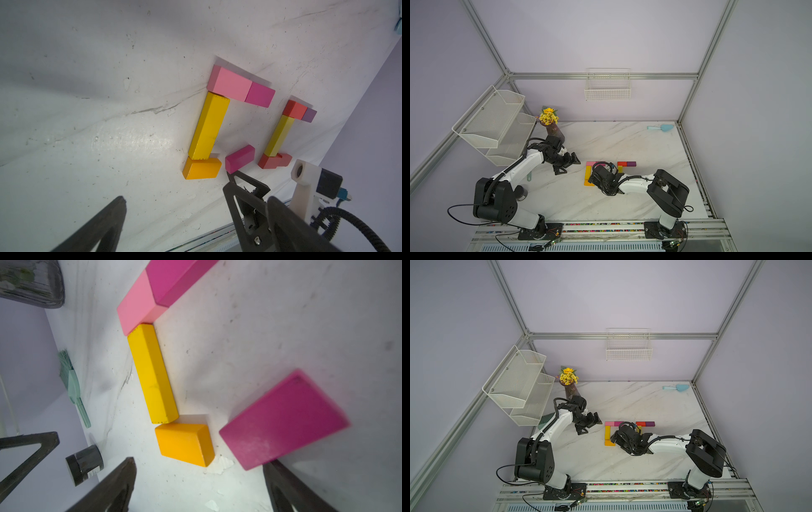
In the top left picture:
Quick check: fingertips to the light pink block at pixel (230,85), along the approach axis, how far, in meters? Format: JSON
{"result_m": 0.118}
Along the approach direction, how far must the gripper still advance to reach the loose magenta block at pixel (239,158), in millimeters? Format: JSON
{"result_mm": 141}
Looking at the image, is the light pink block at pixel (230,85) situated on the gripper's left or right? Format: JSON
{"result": "right"}
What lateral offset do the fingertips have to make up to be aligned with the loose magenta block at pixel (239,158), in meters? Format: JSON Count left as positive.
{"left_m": -0.076}
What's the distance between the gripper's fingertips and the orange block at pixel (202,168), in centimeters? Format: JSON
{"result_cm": 12.1}
